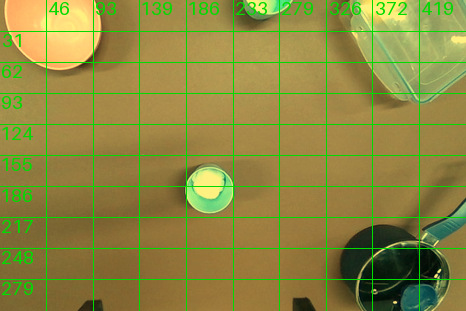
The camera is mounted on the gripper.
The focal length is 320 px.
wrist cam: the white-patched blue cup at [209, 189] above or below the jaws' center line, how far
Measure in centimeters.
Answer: The gripper's vertical error to the white-patched blue cup at [209, 189], expressed in its own frame, is 0.6 cm up.
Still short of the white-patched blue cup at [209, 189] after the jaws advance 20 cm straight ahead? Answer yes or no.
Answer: Yes.
